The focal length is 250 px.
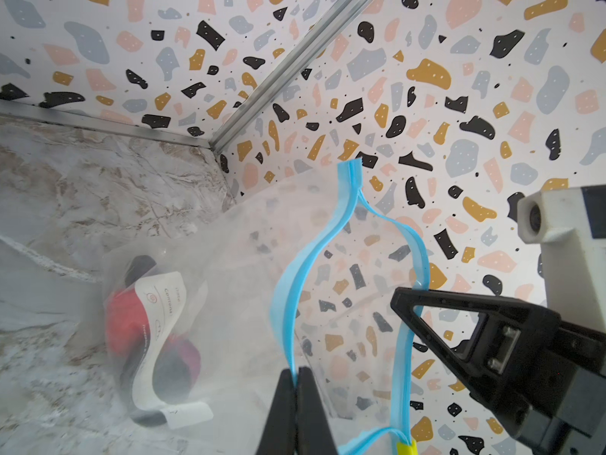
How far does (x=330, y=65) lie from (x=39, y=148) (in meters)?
0.497

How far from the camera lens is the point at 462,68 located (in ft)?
1.503

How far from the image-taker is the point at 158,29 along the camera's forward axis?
0.368m

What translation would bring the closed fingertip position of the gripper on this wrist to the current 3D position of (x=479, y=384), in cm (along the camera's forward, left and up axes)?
(6.9, -11.5, -3.7)

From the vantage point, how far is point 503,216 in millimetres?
466

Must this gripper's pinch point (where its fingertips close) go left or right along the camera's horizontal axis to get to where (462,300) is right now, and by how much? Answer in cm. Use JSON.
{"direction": "right", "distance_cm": 11.2}

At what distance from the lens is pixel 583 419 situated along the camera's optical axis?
12.4 centimetres

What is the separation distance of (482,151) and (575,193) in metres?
0.354

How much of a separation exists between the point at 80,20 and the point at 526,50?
62.9 centimetres

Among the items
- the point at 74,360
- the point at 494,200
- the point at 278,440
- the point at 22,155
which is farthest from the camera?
the point at 494,200

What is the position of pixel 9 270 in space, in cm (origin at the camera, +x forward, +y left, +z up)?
(25.6, 31.0, -4.2)

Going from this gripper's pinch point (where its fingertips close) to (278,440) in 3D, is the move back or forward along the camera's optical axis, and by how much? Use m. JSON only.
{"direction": "back", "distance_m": 0.031}

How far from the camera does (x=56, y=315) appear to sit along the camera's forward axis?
0.885ft

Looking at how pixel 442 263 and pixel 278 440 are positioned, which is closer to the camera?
pixel 278 440

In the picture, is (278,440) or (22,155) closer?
(278,440)

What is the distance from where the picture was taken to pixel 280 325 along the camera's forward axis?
109 mm

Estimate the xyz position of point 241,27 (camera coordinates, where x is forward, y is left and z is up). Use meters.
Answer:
(0.433, 0.102, 0.308)

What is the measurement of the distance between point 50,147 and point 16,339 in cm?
23.5

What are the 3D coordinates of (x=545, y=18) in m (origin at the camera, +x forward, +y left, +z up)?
(0.413, -0.361, 0.290)

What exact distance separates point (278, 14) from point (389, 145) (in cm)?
29.1

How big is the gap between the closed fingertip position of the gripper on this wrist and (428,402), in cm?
60.6

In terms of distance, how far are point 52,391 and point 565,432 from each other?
0.407m

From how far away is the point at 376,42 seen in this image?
0.499m

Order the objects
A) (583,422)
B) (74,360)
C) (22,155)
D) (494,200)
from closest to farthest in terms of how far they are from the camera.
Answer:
(583,422)
(74,360)
(22,155)
(494,200)

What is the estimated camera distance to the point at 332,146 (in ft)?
1.845

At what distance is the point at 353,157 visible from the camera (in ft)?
1.802

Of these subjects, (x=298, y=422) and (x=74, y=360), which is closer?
(x=298, y=422)
